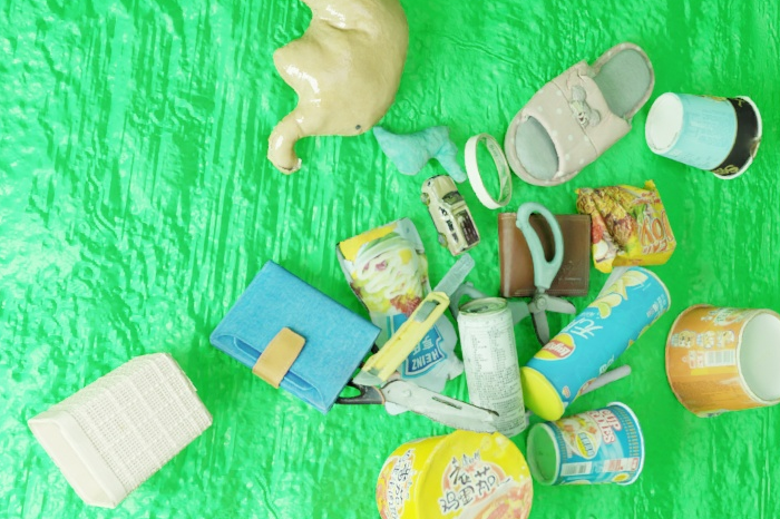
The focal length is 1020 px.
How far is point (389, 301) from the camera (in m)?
1.054
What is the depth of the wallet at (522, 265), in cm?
119.5
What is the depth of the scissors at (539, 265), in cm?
114.3
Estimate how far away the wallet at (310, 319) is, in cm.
97.8
